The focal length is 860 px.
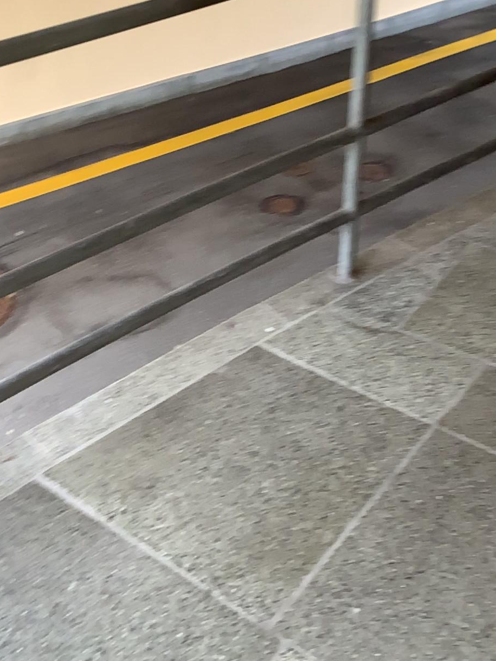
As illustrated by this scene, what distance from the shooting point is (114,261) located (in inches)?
171

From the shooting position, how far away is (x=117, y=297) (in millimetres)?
3991

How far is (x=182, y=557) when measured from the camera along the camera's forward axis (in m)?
1.77

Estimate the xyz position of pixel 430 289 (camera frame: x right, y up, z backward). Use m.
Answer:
(0.53, 0.12, -2.52)

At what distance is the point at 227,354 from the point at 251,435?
0.32 meters

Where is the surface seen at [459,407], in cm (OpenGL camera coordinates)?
(52, -19, -211)

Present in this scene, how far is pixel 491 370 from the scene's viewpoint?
2.22m

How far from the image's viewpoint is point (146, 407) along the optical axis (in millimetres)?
2141

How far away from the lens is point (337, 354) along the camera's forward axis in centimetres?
228

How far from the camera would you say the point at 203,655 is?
1.59 metres

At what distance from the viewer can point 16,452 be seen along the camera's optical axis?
2001 mm

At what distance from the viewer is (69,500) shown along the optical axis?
1892mm

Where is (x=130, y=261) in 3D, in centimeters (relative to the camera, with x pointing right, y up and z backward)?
(-59, 35, -429)

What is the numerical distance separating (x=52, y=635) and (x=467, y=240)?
1.76 meters

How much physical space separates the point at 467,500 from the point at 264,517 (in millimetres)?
442
